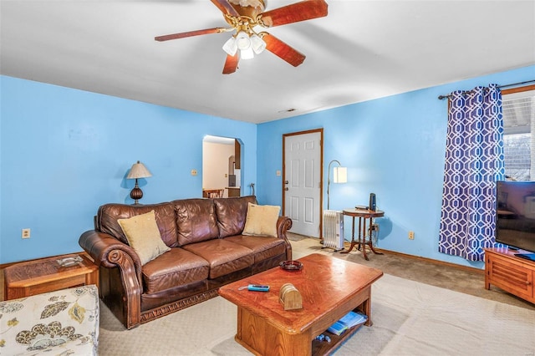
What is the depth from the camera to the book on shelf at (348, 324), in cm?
191.7
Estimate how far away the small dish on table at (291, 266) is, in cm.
216.8
